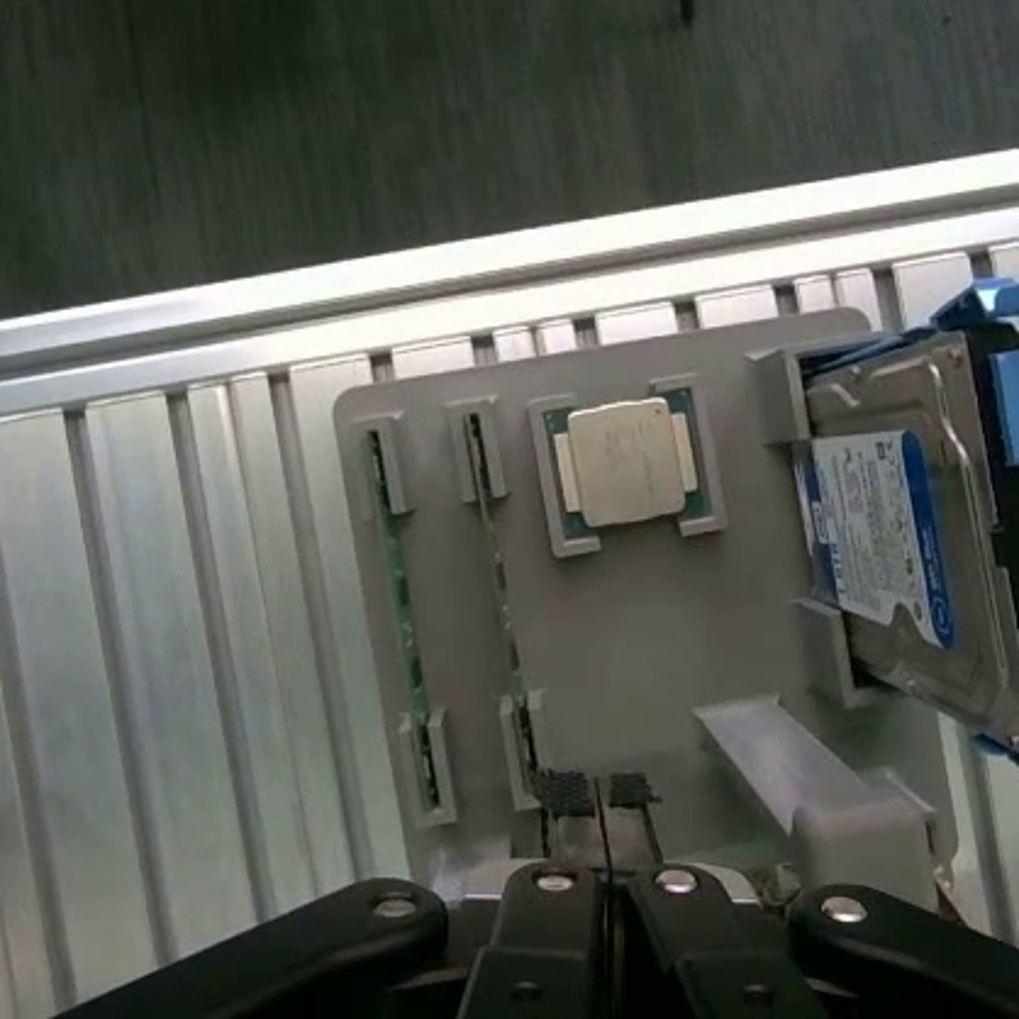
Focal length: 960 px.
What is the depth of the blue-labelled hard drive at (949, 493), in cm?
24.4
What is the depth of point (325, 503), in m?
0.366
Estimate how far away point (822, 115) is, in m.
1.254
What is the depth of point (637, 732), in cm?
36.1
